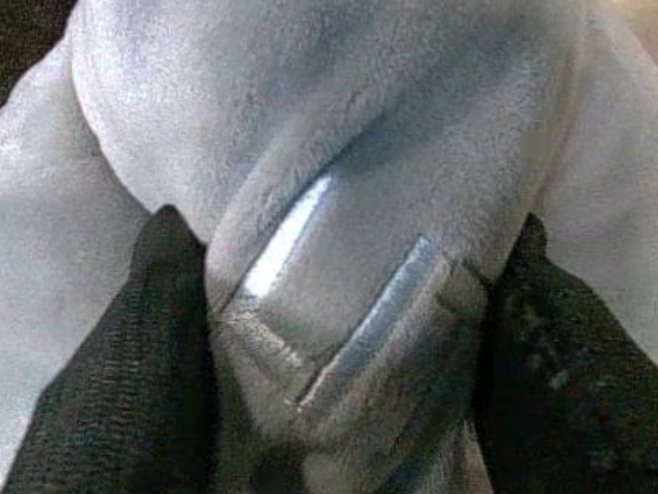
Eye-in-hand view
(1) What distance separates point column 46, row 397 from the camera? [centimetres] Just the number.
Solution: 6.6
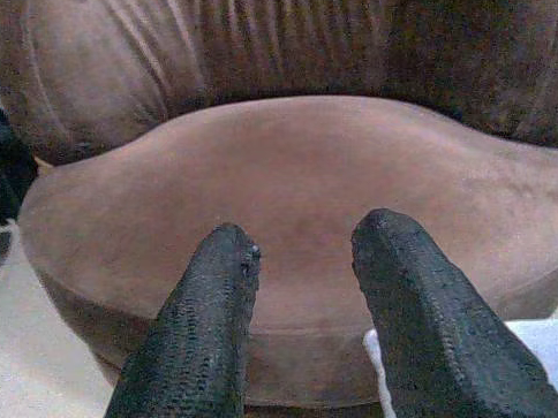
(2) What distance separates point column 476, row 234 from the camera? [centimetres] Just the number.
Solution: 51.0
